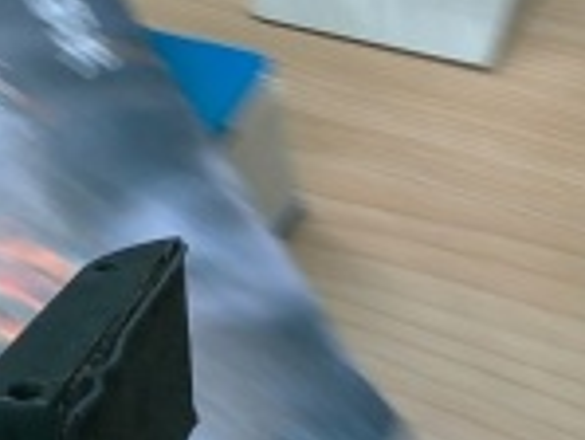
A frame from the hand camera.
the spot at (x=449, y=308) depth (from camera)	182 mm
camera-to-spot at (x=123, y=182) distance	150 mm
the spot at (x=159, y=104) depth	157 mm
